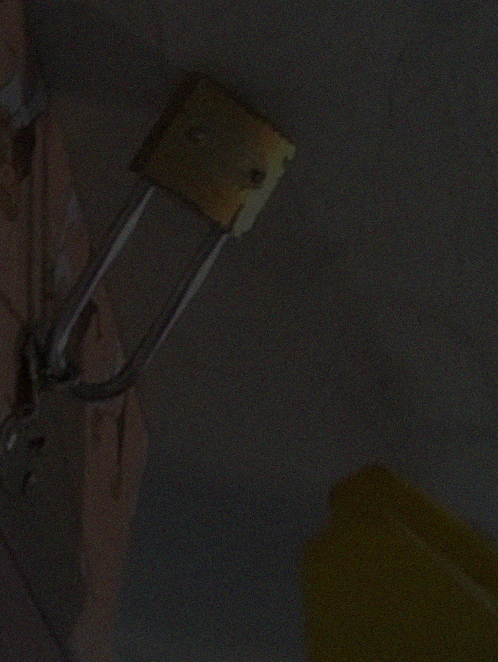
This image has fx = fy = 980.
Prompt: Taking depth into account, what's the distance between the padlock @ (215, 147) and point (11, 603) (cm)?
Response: 11.3cm.

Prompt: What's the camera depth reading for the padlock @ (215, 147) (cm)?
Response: 20.5cm.

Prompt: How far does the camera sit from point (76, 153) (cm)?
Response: 23.2cm.

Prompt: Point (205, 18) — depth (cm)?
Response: 19.9cm.

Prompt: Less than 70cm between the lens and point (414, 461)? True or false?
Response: True.

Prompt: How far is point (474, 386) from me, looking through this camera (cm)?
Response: 29.1cm.

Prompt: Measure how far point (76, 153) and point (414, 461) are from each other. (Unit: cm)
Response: 15.6cm.

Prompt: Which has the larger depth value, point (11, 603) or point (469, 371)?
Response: Point (469, 371).

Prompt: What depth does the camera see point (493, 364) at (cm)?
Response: 28.2cm.

